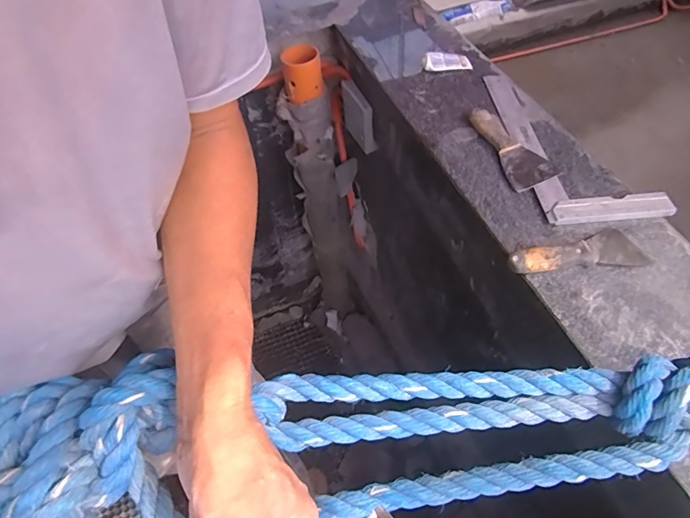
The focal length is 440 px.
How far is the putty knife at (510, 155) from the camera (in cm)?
66.7
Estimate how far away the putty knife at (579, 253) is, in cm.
54.9
